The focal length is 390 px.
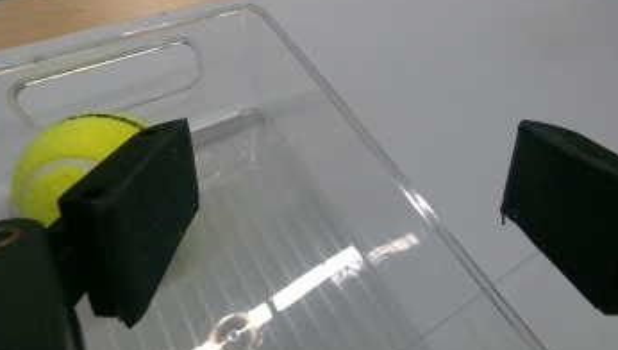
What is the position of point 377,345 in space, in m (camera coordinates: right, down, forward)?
(0.032, 0.080, 0.180)

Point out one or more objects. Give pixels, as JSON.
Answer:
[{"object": "clear tray", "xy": [368, 183]}]

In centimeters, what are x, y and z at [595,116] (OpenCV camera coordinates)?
(21.8, -4.4, 28.3)

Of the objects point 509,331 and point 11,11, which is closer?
point 509,331

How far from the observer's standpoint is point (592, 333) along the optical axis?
191mm

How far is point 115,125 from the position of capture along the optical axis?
163 millimetres

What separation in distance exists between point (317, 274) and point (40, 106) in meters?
0.184

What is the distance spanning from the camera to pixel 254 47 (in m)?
0.225

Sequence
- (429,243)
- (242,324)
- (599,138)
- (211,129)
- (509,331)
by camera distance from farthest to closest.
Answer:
(599,138)
(211,129)
(242,324)
(429,243)
(509,331)

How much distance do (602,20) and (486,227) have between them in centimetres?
29.2

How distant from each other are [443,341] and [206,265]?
0.122 metres

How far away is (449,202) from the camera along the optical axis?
22.9 centimetres

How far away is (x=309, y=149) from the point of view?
0.226m

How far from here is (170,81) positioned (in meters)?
0.260

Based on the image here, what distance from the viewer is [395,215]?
0.166m

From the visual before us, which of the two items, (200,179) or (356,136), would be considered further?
(200,179)

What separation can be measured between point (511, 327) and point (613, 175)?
72mm

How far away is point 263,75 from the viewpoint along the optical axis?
0.806 ft
